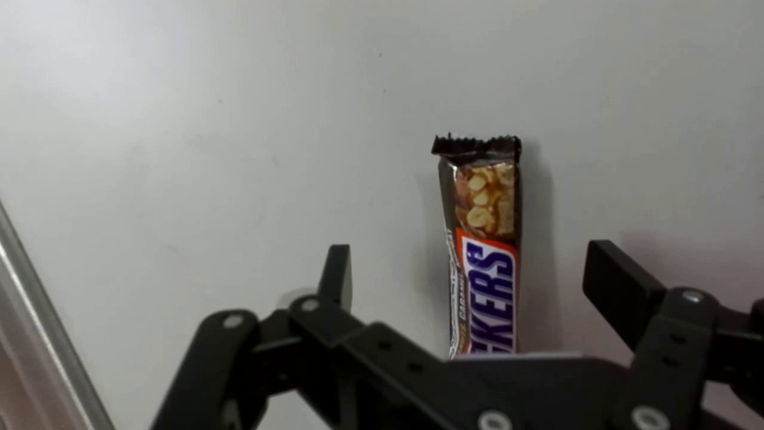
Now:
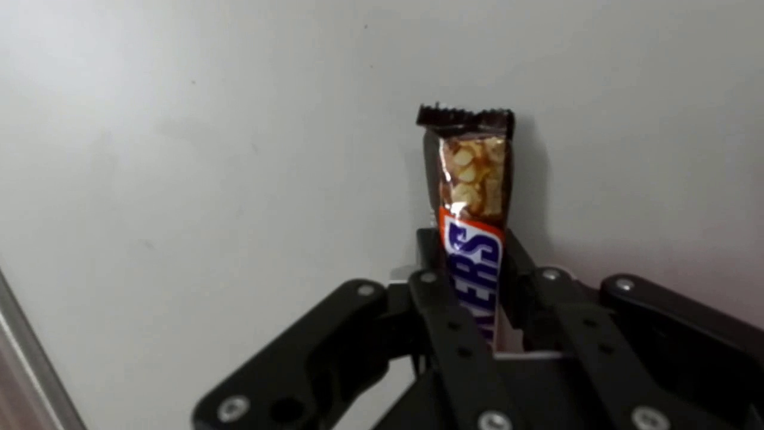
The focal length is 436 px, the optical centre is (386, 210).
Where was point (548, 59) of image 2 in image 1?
[551, 86]
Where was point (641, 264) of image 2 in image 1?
hidden
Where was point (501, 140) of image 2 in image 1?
[510, 165]
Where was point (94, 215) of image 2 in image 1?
[123, 221]
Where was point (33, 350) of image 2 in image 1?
[62, 344]
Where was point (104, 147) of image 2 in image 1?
[134, 158]
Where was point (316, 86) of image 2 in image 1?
[334, 106]
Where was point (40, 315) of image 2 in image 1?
[70, 312]
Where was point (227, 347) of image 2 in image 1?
hidden
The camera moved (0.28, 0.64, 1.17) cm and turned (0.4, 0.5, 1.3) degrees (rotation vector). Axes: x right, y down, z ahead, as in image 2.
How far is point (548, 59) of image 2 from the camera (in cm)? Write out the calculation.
In image 1: (551, 86)
Lens distortion: small
Without the rotation = (551, 86) rotated by (-0.4, -0.5, -1.3) degrees = (544, 86)
Disparity in y = 86 - 59 = 27 px
Pixels from centre = 86 - 210 = -124 px
Depth = (focal length * move down - pixels from centre * move ahead) / disparity = (436 * 0.64 - (-124) * 1.17) / 27 = (279.04 - (-145.08)) / 27 = 424.12 / 27 = 15.7 cm
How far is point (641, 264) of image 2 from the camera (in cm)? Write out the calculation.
In image 1: hidden, so can't triangulate
Depth by eye: about 17.1 cm
